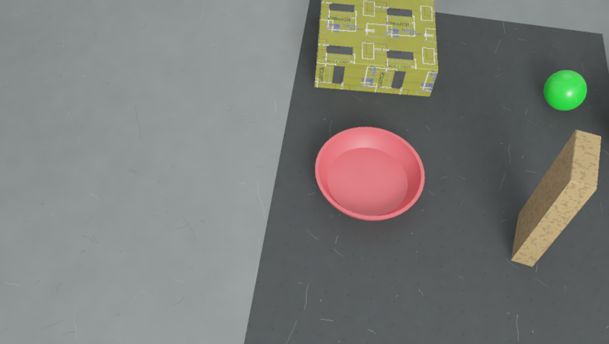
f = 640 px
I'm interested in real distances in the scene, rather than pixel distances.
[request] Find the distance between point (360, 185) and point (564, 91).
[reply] ~0.241 meters
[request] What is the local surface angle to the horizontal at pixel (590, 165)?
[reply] ~0 degrees
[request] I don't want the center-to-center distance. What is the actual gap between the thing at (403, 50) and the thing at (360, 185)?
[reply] ~0.065 meters
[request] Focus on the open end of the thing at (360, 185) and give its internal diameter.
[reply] ~0.099 meters
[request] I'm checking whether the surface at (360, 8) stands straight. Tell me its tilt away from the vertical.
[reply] ~90 degrees
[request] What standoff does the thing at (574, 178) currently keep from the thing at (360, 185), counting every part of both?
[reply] ~0.097 meters
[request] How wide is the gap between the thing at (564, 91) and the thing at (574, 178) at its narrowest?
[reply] ~0.136 meters
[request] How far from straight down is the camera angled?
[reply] ~33 degrees
